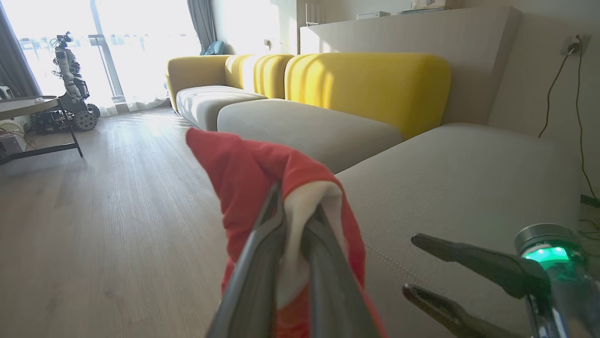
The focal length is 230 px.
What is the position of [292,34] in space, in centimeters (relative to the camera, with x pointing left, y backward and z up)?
(5.4, -222.5, 124.6)

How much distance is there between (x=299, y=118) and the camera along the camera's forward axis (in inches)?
48.38

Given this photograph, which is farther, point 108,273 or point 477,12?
point 477,12

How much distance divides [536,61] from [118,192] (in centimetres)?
235.4

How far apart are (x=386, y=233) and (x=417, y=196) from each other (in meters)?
0.148

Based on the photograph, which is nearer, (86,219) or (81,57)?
(86,219)

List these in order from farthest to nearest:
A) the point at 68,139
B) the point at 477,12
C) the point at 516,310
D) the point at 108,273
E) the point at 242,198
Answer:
1. the point at 68,139
2. the point at 477,12
3. the point at 108,273
4. the point at 516,310
5. the point at 242,198

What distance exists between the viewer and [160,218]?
1089mm

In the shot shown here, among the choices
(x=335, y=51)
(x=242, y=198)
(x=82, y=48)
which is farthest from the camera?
(x=82, y=48)

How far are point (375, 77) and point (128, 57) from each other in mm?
3420

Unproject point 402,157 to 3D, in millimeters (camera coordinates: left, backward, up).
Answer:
(-347, -755, 14)

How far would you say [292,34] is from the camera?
2222 mm

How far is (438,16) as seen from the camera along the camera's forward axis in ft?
4.008

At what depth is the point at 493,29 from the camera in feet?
3.448

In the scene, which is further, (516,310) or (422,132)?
(422,132)

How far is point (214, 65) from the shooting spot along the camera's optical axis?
2.725m

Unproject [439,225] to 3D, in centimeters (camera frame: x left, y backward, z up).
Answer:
(-29.4, -46.7, -13.1)

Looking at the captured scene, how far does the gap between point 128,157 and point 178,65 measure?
4.399 ft

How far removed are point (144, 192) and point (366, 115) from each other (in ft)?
4.462

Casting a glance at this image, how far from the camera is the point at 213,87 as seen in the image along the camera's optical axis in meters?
2.414

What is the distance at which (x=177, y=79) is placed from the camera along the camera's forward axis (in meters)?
2.604

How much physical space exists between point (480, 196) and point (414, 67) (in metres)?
0.788

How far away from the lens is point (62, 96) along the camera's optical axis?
2.310 metres
